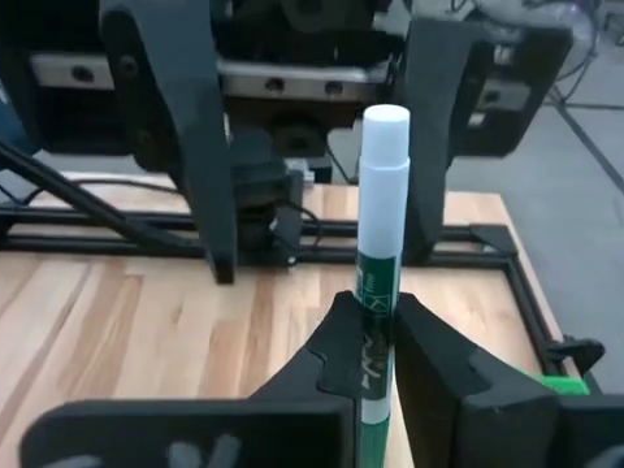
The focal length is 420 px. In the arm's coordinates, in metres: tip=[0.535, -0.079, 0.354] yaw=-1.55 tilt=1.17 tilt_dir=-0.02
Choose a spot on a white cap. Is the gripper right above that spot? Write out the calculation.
White cap: at (384, 147)
Spot straight below the gripper: (376, 308)
Error right in the image ≈ -0.007 m
Error up in the image ≈ -0.001 m
Image right, in the arm's axes = (cos(yaw), sin(yaw)) = (cos(-1.55), sin(-1.55)) = (0.021, -1.000)
Image up, in the arm's axes = (-sin(yaw), cos(yaw)) = (1.000, 0.021)
Move = error right · image right + error up · image up = -0.007 · (0.021, -1.000) + (-0.001) · (1.000, 0.021) = (-0.001, 0.007) m
New position = tip + move = (0.535, -0.079) + (-0.001, 0.007) = (0.534, -0.072) m
Length of the move = √((-0.001)² + 0.007²) = 0.007 m
Lined up (within 0.02 m)? 0.007 < 0.02, so yes
